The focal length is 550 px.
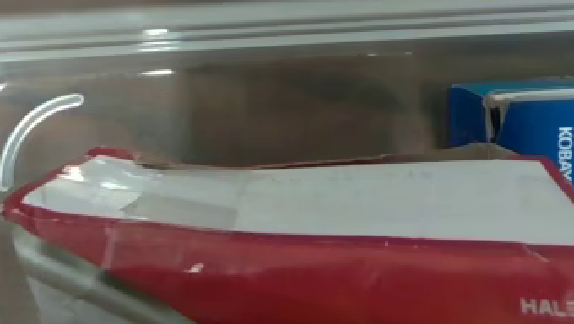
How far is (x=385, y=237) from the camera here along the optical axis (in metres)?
0.061

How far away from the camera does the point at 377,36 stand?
130 mm

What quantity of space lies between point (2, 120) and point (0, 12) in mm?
27

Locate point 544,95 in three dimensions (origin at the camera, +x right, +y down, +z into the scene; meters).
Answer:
(0.046, -0.012, 0.098)

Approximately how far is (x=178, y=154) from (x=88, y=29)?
3.7cm

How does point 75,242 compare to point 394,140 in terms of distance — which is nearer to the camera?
point 75,242

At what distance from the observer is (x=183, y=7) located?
0.129 meters

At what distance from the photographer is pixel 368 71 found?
0.132 m

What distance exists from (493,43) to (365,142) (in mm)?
39

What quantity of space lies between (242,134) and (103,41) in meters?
0.041

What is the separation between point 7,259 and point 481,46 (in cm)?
13.0

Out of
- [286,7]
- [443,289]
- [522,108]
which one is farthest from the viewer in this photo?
[286,7]

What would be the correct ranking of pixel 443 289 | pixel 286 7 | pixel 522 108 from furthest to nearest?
pixel 286 7
pixel 522 108
pixel 443 289

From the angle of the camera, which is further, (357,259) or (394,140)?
(394,140)

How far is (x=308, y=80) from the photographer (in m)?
0.132

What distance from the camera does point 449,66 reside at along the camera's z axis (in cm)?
13.2

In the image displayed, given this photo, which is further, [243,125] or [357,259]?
[243,125]

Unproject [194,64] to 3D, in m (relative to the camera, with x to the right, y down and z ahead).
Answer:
(-0.022, -0.024, 0.132)

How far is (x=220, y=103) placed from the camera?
134 mm

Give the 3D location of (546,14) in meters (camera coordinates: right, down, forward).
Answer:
(0.062, -0.035, 0.129)

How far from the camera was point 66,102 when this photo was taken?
134 millimetres

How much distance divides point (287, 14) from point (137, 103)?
0.140 ft

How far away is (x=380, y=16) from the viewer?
0.424 ft
